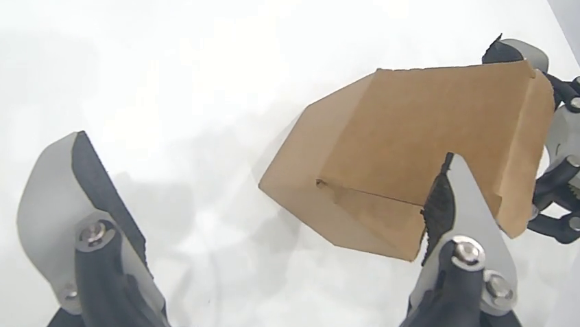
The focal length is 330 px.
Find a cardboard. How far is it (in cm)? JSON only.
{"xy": [470, 115], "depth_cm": 13.4}
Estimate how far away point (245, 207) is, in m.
0.228
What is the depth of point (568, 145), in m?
0.186
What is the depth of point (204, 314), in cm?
20.4
